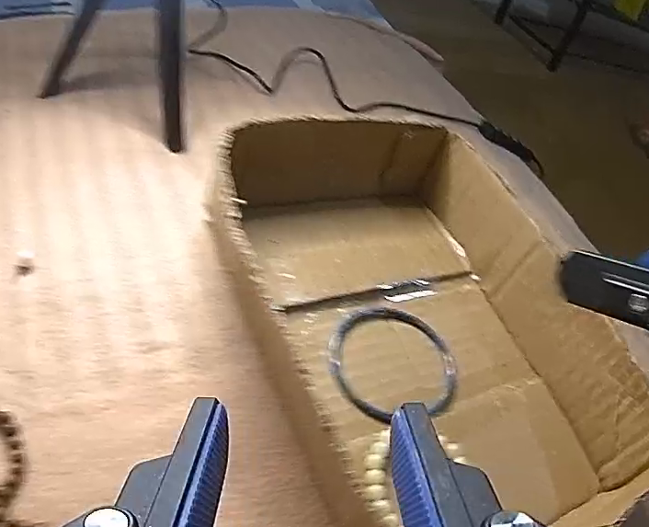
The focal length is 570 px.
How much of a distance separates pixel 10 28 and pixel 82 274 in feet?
1.02

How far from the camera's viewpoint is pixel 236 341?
28.8cm

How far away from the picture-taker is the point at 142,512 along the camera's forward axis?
82 mm

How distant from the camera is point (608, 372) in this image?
285mm

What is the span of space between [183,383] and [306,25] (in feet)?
1.49

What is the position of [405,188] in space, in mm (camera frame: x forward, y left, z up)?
(399, -58, 54)

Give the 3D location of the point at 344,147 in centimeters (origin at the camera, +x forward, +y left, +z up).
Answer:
(35.3, -1.3, 7.3)

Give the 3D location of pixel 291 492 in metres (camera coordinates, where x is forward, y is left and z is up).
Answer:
(0.242, 0.014, -0.104)

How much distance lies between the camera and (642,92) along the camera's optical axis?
76.58 inches

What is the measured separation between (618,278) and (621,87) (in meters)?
2.11

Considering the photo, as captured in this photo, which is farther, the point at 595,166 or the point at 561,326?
the point at 595,166

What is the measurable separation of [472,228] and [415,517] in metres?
0.30

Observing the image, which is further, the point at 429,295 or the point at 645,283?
the point at 429,295

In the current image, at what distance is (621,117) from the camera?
165.0 cm

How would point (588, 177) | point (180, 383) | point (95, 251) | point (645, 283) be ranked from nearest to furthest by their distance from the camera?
point (645, 283), point (180, 383), point (95, 251), point (588, 177)

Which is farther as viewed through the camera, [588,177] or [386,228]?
[588,177]

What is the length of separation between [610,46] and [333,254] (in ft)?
8.05

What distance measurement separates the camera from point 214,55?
485mm

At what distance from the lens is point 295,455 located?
25.5 centimetres

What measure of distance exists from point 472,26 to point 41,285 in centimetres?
185.0

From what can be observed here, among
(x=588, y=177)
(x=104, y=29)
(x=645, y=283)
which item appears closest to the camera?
(x=645, y=283)

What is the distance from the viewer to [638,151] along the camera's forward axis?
4.940 ft

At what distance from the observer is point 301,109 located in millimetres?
460
